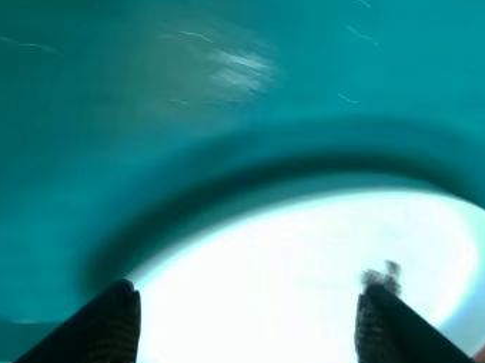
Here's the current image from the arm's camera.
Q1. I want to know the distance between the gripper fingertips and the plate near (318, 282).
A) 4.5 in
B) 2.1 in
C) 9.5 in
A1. A)

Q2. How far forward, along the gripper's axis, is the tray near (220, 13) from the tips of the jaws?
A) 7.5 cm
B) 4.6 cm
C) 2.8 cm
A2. B)

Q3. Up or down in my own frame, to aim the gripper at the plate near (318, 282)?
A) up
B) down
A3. B)

